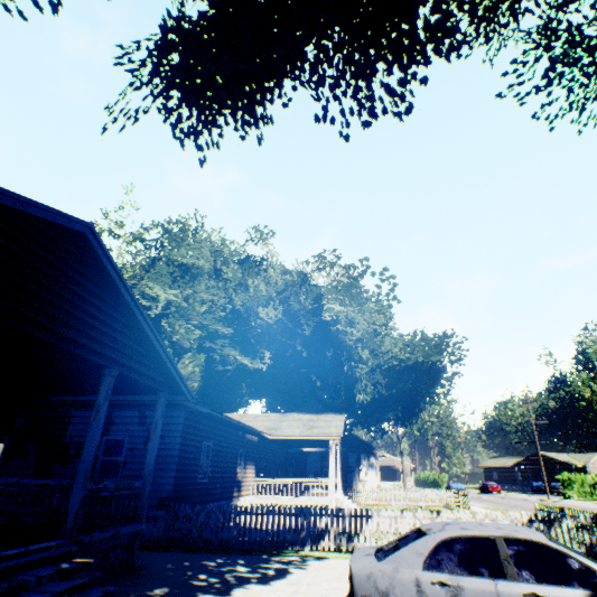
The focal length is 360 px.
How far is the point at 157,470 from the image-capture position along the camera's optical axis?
519 inches

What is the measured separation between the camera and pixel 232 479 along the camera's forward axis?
731 inches

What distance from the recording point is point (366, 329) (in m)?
28.3

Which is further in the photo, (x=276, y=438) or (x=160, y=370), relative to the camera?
(x=276, y=438)

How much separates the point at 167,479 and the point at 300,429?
455 inches

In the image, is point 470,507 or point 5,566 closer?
point 5,566

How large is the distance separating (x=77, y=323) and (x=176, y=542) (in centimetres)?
898

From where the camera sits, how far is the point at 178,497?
13.2 meters

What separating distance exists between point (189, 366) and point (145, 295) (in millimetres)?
6539

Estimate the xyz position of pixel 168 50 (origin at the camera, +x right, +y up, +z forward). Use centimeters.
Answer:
(-305, 583, 906)

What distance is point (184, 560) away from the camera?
10085 mm

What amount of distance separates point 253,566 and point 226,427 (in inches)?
356

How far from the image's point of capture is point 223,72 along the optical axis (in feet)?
26.1

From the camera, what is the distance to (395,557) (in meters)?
4.80

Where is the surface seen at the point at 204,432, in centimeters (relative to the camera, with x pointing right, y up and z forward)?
(-404, -590, 1557)

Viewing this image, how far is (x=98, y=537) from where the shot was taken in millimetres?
7657

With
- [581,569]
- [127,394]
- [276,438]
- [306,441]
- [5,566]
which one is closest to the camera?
[581,569]

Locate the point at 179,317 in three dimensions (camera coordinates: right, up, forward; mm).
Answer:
(-9755, -1718, 30436)

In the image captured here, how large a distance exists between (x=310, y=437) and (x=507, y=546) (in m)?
18.1

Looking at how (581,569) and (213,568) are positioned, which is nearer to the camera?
(581,569)

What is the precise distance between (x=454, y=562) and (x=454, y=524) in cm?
66

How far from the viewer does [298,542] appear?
1145 centimetres

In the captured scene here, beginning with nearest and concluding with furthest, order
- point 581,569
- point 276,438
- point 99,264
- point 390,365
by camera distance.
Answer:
1. point 581,569
2. point 99,264
3. point 276,438
4. point 390,365
